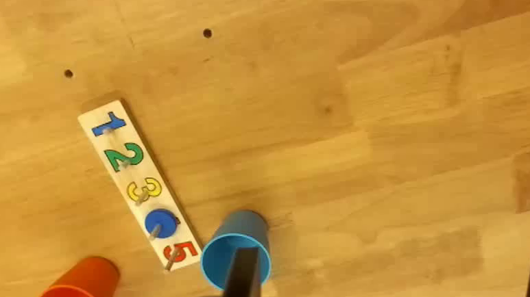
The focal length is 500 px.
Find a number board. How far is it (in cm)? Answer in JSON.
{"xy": [107, 124], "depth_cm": 56.4}
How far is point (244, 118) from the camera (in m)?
0.569
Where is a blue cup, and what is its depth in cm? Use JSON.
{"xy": [241, 233], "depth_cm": 54.7}
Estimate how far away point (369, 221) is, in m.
0.624
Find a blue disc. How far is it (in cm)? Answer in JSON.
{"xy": [159, 217], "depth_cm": 61.0}
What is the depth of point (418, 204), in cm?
61.3
